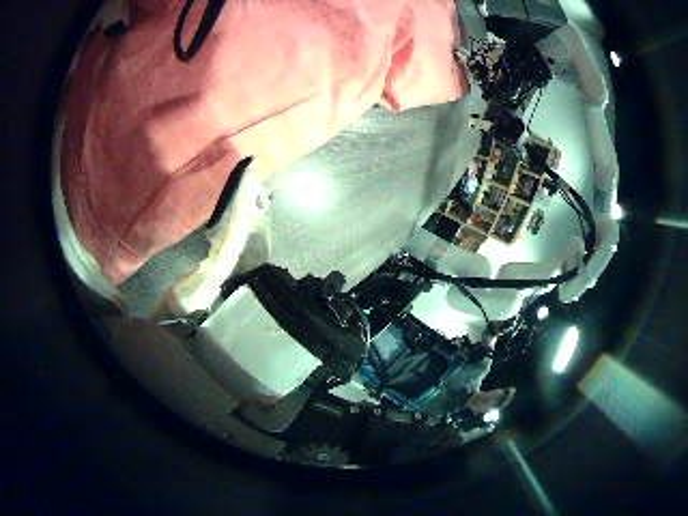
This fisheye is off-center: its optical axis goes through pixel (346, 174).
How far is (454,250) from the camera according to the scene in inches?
14.92

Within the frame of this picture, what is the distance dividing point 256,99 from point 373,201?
16.9cm

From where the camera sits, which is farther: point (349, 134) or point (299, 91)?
point (349, 134)

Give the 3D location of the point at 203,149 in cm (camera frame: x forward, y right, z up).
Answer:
(6.8, -7.7, 1.3)

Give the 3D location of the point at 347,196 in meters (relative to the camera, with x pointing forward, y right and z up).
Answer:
(0.171, 0.001, -0.024)

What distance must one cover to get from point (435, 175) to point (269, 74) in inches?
13.81

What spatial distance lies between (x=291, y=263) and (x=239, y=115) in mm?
146

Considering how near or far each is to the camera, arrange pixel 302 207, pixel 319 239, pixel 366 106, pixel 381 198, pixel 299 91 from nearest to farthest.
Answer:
pixel 299 91 < pixel 366 106 < pixel 302 207 < pixel 319 239 < pixel 381 198

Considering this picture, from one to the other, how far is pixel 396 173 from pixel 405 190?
0.168 feet

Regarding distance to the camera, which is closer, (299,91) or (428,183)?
(299,91)

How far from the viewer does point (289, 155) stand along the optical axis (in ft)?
0.332

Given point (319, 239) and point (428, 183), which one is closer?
point (319, 239)

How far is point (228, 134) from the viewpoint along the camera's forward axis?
75mm

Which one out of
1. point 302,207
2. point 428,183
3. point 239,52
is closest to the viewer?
point 239,52

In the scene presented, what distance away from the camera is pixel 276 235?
0.131m

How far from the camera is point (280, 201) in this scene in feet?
0.407

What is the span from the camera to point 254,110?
0.079m

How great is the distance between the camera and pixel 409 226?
0.328 meters

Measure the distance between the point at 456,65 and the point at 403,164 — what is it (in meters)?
0.233

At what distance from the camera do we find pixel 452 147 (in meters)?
0.361

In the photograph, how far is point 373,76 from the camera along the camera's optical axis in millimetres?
102

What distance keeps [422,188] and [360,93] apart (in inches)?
9.94

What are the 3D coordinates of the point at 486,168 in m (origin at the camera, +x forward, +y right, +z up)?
(1.693, 1.827, 0.070)
